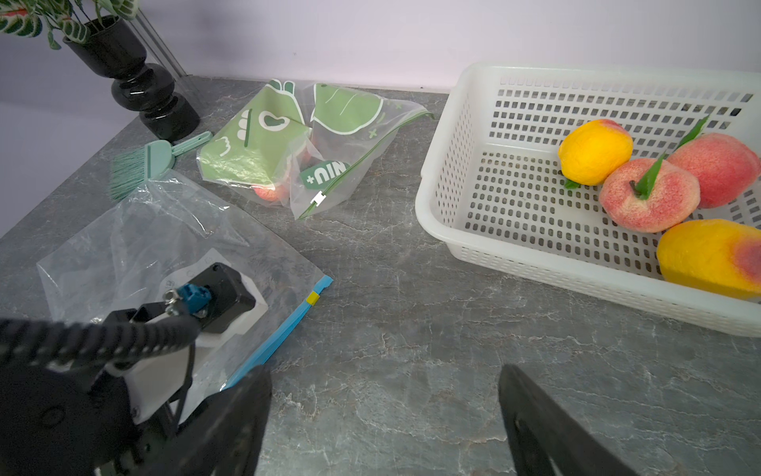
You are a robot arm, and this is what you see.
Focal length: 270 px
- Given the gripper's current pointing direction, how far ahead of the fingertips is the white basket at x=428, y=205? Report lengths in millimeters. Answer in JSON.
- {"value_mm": 169}
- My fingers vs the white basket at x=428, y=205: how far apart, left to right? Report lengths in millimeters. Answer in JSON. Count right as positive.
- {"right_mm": 41}
